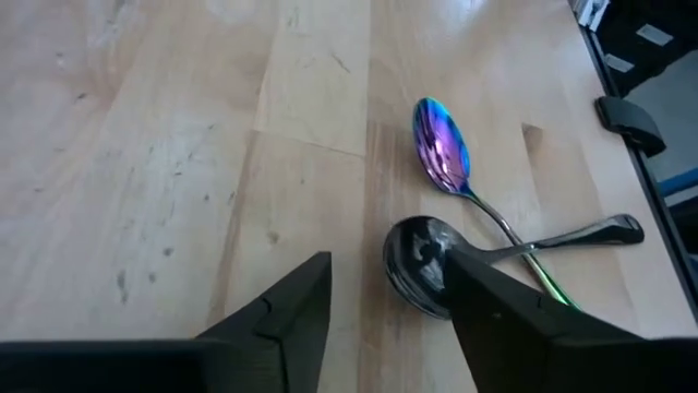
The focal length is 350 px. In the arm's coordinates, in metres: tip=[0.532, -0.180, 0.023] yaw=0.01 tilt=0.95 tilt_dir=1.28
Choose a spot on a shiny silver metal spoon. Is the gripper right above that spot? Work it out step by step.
Shiny silver metal spoon: at (425, 265)
Going straight down, the gripper lands at: (361, 278)
Offset right in the image ≈ 0.014 m
Offset up in the image ≈ 0.000 m
Image right, in the arm's axes = (cos(yaw), sin(yaw)) = (cos(0.01), sin(0.01)) = (1.000, 0.010)
Image up, in the arm's axes = (-sin(yaw), cos(yaw)) = (-0.010, 1.000)
Move = offset right * image right + offset up * image up = 0.014 * (1.000, 0.010) + 0.000 * (-0.010, 1.000) = (0.014, 0.000) m
New position = tip + move = (0.532, -0.180) + (0.014, 0.000) = (0.546, -0.180) m
Distance to move = sqrt(0.014^2 + 0.000^2) = 0.014 m
Lined up (within 0.02 m)? 0.014 < 0.02, so yes
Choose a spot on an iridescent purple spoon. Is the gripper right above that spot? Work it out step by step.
Iridescent purple spoon: at (442, 147)
Going straight down, the gripper lands at: (361, 278)
Offset right in the image ≈ 0.030 m
Offset up in the image ≈ 0.055 m
Image right, in the arm's axes = (cos(yaw), sin(yaw)) = (cos(0.01), sin(0.01)) = (1.000, 0.010)
Image up, in the arm's axes = (-sin(yaw), cos(yaw)) = (-0.010, 1.000)
Move = offset right * image right + offset up * image up = 0.030 * (1.000, 0.010) + 0.055 * (-0.010, 1.000) = (0.029, 0.055) m
New position = tip + move = (0.532, -0.180) + (0.029, 0.055) = (0.561, -0.125) m
Distance to move = sqrt(0.029^2 + 0.055^2) = 0.062 m
Lined up (within 0.02 m)? 0.062 >= 0.02, so no
